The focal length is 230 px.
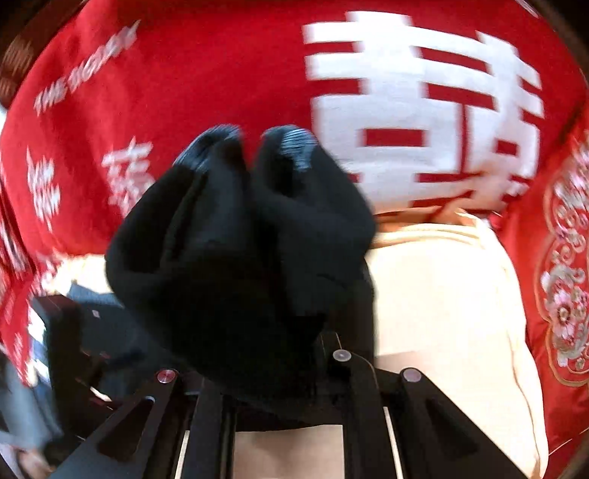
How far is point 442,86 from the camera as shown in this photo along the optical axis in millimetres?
175

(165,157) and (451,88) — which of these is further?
(165,157)

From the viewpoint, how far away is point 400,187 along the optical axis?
0.257m

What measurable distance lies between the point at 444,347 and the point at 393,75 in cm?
29.3

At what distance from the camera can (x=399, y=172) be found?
246 millimetres

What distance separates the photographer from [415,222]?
29.0cm

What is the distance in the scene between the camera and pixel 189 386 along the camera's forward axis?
63 mm

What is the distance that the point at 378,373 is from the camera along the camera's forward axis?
69mm

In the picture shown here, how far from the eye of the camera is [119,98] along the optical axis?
22.1cm

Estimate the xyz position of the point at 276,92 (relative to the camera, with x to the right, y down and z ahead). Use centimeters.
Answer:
(-1.8, -15.7, 21.3)

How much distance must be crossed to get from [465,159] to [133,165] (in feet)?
1.521

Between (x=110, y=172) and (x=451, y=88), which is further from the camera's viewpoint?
(x=110, y=172)

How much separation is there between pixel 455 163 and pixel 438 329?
0.645 ft

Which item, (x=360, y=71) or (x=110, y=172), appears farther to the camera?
(x=110, y=172)

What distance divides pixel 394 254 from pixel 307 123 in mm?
191

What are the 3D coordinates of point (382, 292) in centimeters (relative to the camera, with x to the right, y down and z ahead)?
(10.3, 6.1, 25.4)

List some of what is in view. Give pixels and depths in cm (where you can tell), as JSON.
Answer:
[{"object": "cream cloth", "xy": [444, 298], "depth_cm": 23.1}, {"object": "red embroidered cloth", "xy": [565, 260]}, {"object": "pants", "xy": [239, 237]}]

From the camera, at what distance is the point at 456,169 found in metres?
0.230
